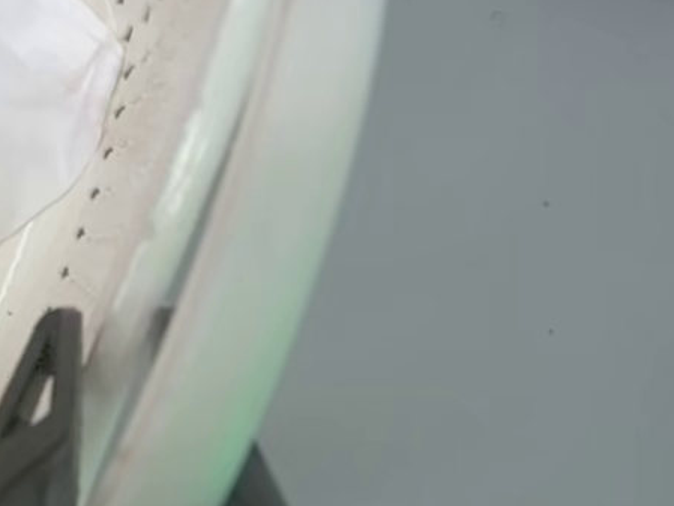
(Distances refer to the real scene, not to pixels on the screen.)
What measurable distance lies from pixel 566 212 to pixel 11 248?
10.15 inches

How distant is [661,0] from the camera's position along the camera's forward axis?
40.0 centimetres

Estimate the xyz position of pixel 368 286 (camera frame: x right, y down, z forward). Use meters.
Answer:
(0.012, 0.015, 0.357)

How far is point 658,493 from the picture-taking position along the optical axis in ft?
1.265

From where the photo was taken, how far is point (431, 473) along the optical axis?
1.174ft

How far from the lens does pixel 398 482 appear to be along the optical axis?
35.3cm

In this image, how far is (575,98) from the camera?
387mm

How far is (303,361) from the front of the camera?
0.345m

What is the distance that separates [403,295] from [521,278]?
54mm

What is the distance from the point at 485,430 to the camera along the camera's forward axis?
0.367 m

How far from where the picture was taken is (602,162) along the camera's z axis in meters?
0.389

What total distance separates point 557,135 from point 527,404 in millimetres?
122

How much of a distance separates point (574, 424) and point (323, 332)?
0.120 meters

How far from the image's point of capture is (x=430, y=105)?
0.369 m

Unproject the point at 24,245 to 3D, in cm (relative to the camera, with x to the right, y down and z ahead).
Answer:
(-9.7, -0.3, 22.0)

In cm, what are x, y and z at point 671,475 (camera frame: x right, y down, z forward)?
(14.4, 10.0, 38.8)
